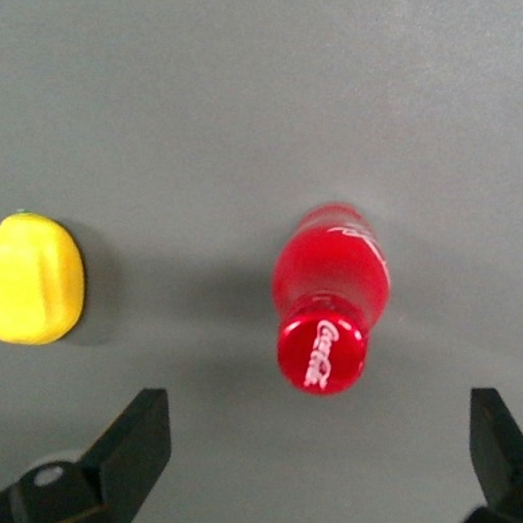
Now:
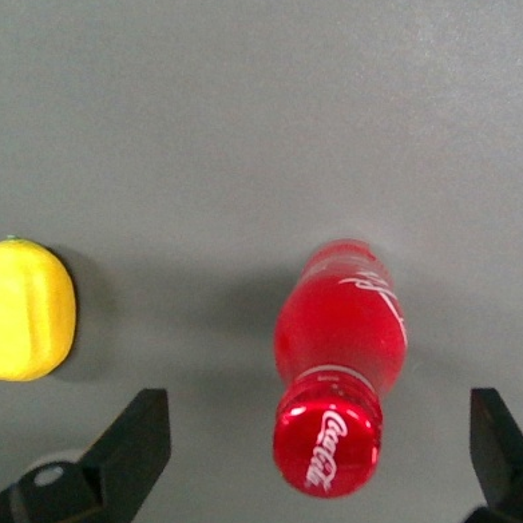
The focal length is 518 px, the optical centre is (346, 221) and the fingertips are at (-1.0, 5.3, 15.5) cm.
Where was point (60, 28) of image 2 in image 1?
[57, 12]
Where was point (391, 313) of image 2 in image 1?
[375, 256]
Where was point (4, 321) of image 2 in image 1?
[19, 288]
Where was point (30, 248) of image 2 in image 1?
[39, 220]
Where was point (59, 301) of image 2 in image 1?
[68, 269]
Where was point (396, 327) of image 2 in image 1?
[379, 266]
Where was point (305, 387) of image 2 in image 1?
[302, 305]
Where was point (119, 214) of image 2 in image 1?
[121, 187]
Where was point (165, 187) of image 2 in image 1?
[162, 160]
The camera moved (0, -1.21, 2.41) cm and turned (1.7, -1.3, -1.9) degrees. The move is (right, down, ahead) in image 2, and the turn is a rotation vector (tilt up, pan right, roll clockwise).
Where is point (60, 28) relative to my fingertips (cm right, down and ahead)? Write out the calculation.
In image 1: (57, 12)
Lens distortion: small
Corrected for the turn = (57, 12) rotated by (-1.7, 1.3, 1.9) degrees = (82, 23)
Shift in x = 82 - 60 = 22 px
Pixels from centre = 82 - 346 = -264 px
Depth = (focal length · move right - pixels from centre · move ahead) / shift = (518 · 0 - (-264) · 2.41) / 22 = (0 - (-636.24)) / 22 = 636.24 / 22 = 28.9 cm
Right of the camera ≈ -16.1 cm
Down from the camera ≈ -10.9 cm
From the fingertips = (right, down, depth) - fingertips = (-16.1, -10.9, 28.9) - (-1.0, 5.3, 15.5) = (-15.1, -16.2, 13.4) cm
If I closed now, would that point be between the fingertips? no
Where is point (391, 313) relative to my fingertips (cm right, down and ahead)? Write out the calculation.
In image 1: (375, 256)
Lens distortion: small
Corrected for the turn = (375, 256) rotated by (-1.7, 1.3, 1.9) degrees = (385, 273)
Shift in y = 273 - 313 = -40 px
Pixels from centre = 273 - 221 = 52 px
Depth = (focal length · move down - pixels from centre · move ahead) / shift = (518 · (-1.21) - 52 · 2.41) / (-40) = (-626.78 - 125.32) / (-40) = -752.1 / (-40) = 18.8 cm
Right of the camera = (x - centre x) · depth / focal length = (391 - 346) · 18.8 / 518 = 1.6 cm
Down from the camera = (y - centre y) · depth / focal length = (313 - 221) · 18.8 / 518 = 3.3 cm
From the fingertips = (right, down, depth) - fingertips = (1.6, 3.3, 18.8) - (-1.0, 5.3, 15.5) = (2.6, -2.0, 3.3) cm
If I closed now, would that point be between the fingertips? no
